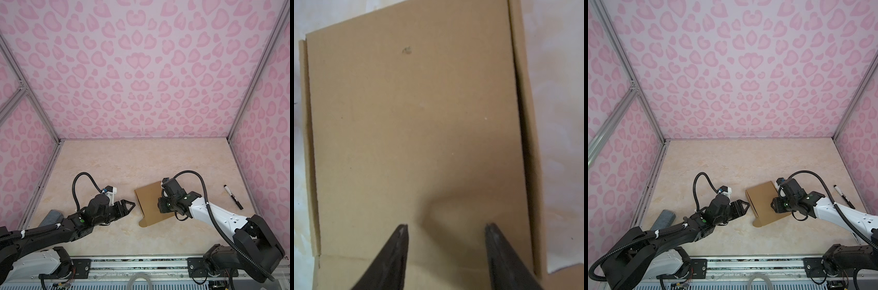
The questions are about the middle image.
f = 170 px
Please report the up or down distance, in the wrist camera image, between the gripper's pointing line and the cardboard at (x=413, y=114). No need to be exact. 5 cm up
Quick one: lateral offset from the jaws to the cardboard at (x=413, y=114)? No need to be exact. 2 cm to the left
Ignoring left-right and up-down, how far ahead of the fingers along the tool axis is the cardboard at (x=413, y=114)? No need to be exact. roughly 4 cm
